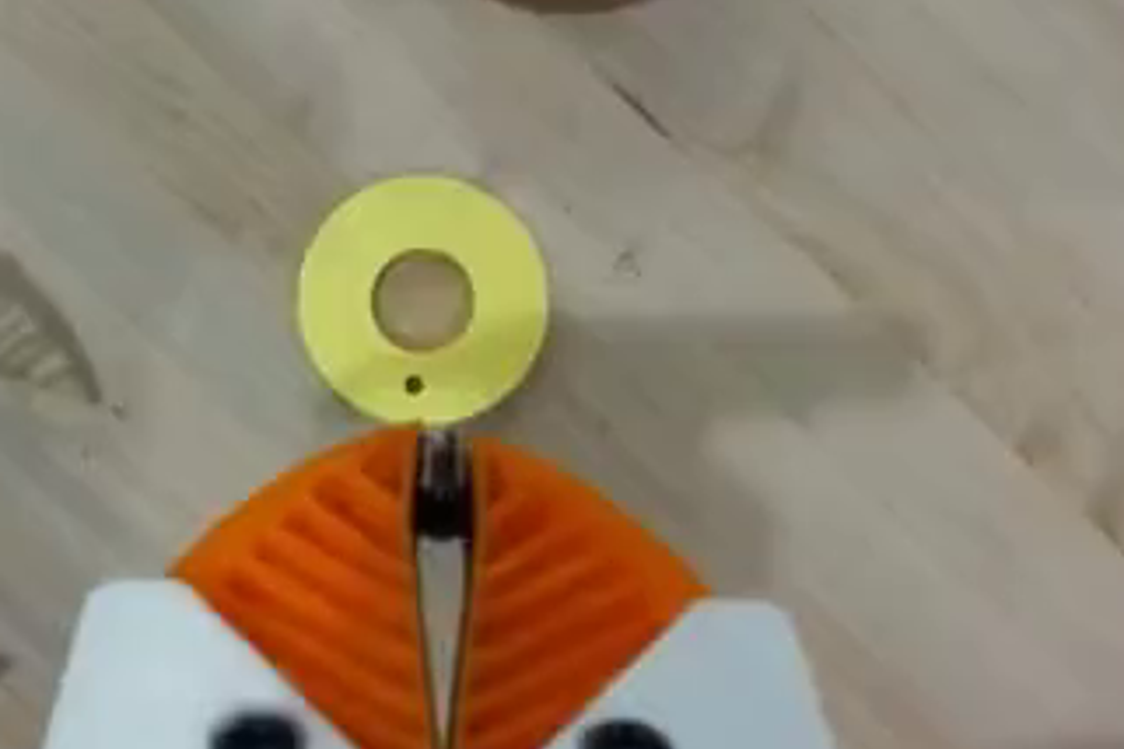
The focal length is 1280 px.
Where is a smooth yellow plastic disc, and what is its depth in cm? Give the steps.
Position in the image: (425, 211)
Edge pixels: (299, 299), (547, 299)
Span in pixels = 547 − 299 = 248 px
Actual span ≈ 8.8 cm
Depth = focal length × actual span ÷ span in pixels = 1280 × 8.8 ÷ 248 = 45.4 cm
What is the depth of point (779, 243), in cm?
46.5
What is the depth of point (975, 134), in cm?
46.2
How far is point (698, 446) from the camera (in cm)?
47.0
